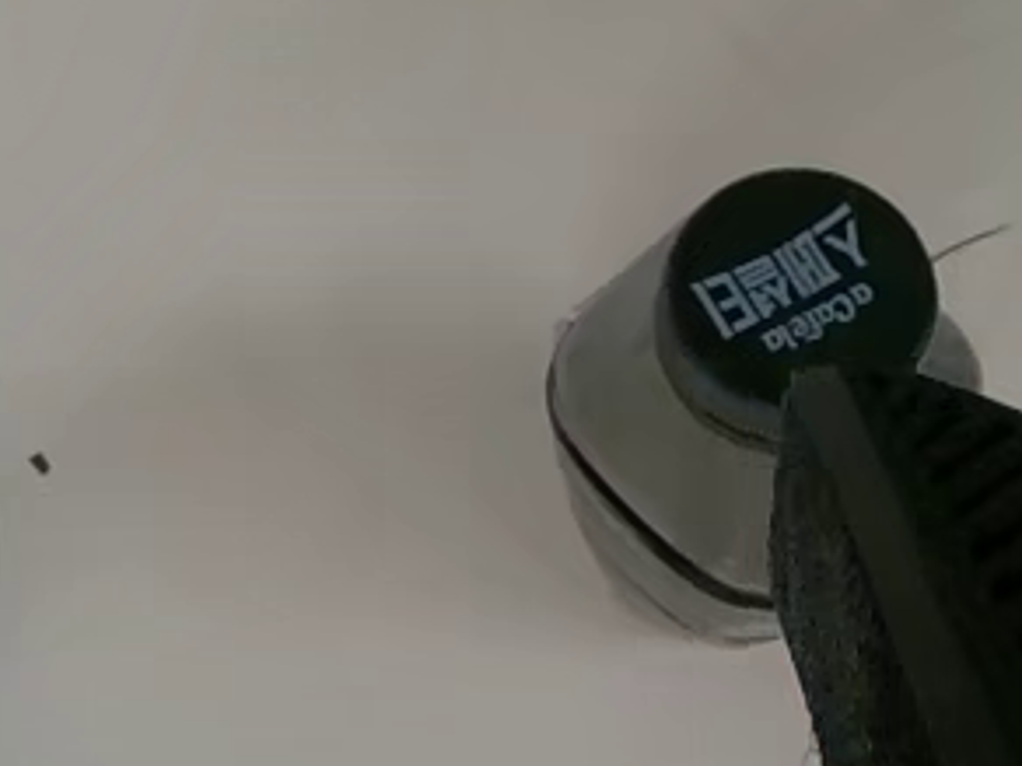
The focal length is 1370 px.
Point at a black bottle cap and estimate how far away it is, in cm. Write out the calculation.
Position in the image: (792, 274)
Endpoints: (664, 360), (910, 228)
Apparent span = √((910 − 664)² + (360 − 228)²) = 279 px
Real span ≈ 4.1 cm
Distance = focal length × real span / apparent span = 1370 × 4.1 / 279 = 20.1 cm
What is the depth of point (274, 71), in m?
0.41
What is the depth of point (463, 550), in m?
0.35
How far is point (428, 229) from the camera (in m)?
0.39
